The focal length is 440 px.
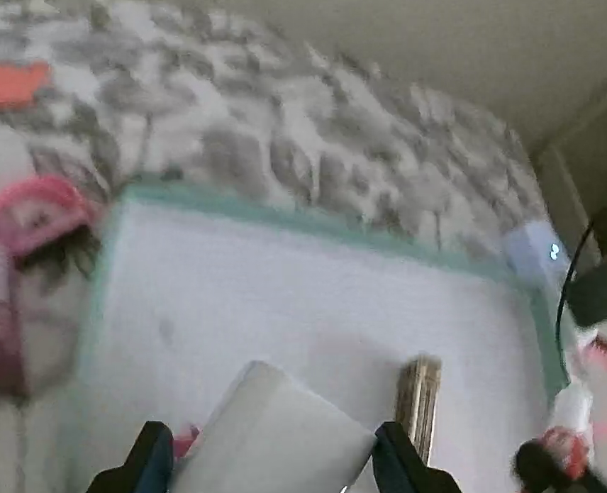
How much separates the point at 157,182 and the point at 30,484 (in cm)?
17.9

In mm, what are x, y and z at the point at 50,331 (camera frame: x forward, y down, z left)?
(181, 37, 121)

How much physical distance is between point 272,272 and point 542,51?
44.9 centimetres

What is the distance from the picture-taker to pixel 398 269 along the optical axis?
276 mm

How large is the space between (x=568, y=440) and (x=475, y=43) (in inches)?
17.34

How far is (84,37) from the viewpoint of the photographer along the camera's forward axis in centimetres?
29.7

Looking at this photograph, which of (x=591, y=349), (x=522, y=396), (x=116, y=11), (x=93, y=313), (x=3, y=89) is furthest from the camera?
(x=591, y=349)

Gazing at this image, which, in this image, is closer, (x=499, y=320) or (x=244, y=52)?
(x=499, y=320)

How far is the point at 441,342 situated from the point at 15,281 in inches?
9.90

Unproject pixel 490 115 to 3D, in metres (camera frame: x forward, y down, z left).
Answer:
(0.485, -0.166, -0.228)

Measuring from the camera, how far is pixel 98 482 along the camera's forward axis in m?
0.082

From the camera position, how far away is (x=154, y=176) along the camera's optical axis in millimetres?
250

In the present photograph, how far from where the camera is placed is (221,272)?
23.0cm

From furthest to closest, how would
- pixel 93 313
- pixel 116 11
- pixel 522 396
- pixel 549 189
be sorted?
pixel 549 189 → pixel 116 11 → pixel 522 396 → pixel 93 313

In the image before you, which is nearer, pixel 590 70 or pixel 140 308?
pixel 140 308

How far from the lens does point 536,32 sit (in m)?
0.418

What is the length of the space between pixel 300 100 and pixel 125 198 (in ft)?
0.626

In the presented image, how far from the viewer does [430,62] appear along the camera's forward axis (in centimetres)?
46.8

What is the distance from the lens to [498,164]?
0.428 metres

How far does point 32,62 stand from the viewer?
26.5 cm

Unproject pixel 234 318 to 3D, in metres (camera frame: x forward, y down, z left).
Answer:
(0.219, 0.037, 0.035)

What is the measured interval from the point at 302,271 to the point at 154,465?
0.540 feet

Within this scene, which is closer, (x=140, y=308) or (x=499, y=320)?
(x=140, y=308)
